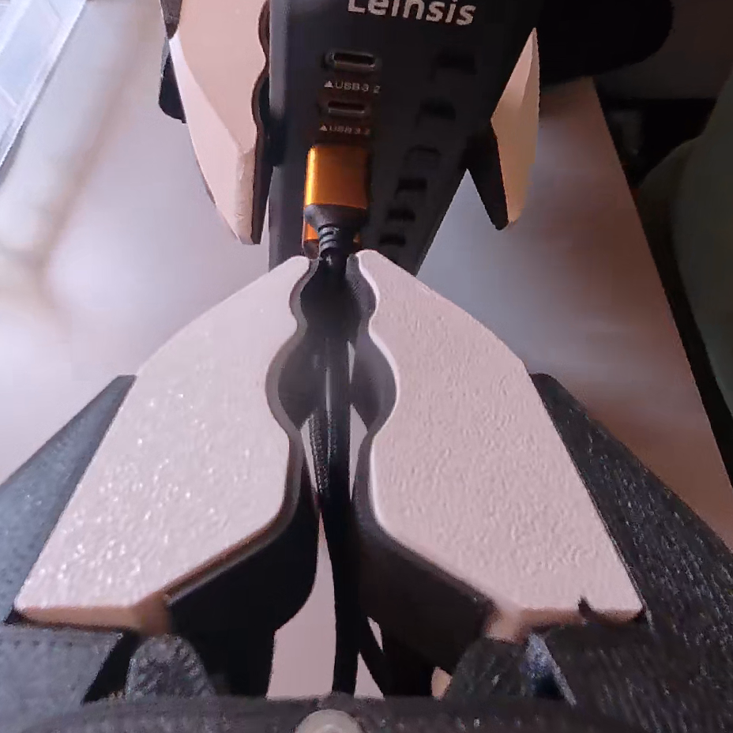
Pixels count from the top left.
What depth does the camera see the point at x=731, y=317 at? I need it in cm.
25.6 cm

distance camera the point at x=444, y=682
I need it in cm.
23.4 cm

How far is the point at x=597, y=81 from me, looking through this camera? I need it in cm.
42.1 cm

nearer the camera? the point at x=683, y=365 or the point at x=315, y=128
The point at x=315, y=128

Give the depth of the point at x=498, y=43 relative to the camera. I need it in cm.
11.8 cm

Checking: how far is the point at x=683, y=365 from the point at x=315, y=128? I need it in cm.
20.2 cm

Find the depth of the point at x=29, y=72. I need it in cm.
34.8 cm

